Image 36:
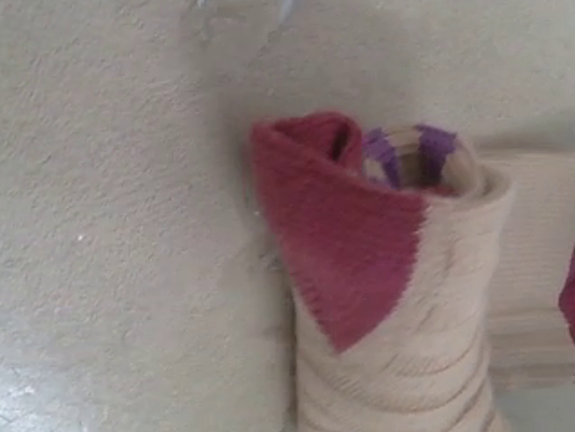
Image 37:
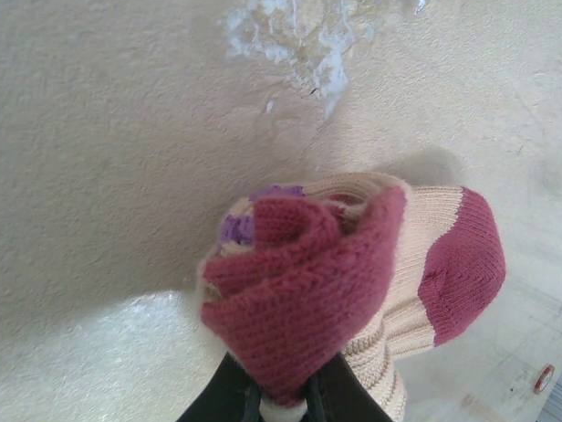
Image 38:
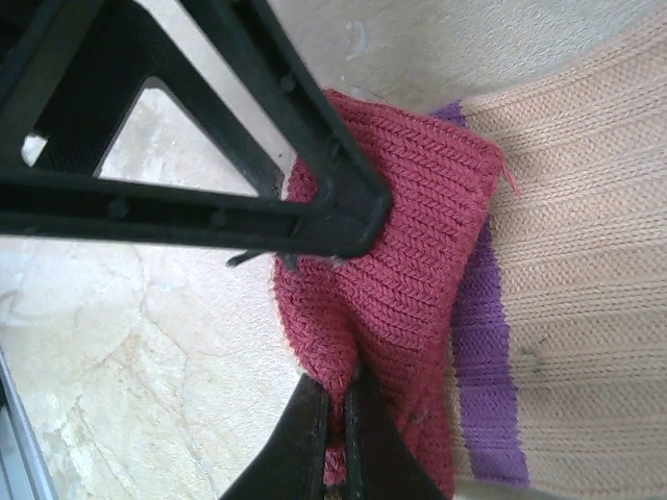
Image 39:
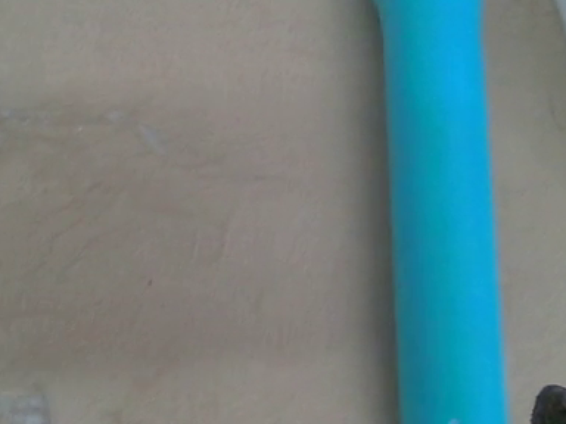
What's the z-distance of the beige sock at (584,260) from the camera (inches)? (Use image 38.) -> around 3.4 in
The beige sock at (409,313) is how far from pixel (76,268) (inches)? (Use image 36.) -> around 2.7 in
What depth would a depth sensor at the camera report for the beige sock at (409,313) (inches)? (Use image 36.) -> around 5.8 in
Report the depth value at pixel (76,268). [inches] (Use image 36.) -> around 5.5 in
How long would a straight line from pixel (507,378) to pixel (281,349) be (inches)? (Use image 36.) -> around 3.2 in
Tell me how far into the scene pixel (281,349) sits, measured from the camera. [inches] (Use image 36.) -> around 7.2 in
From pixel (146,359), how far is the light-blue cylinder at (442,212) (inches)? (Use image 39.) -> around 4.1 in
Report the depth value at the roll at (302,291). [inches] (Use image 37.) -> around 2.5 in
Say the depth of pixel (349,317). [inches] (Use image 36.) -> around 5.9 in
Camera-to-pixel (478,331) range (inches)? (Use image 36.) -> around 6.3 in
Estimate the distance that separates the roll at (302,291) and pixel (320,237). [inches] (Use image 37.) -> around 0.5 in
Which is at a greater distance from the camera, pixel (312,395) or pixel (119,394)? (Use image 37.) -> pixel (119,394)
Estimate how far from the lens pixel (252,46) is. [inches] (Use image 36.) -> around 5.9 in
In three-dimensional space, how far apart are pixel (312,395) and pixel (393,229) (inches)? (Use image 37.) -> around 1.4 in
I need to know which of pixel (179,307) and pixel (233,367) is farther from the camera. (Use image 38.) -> pixel (179,307)
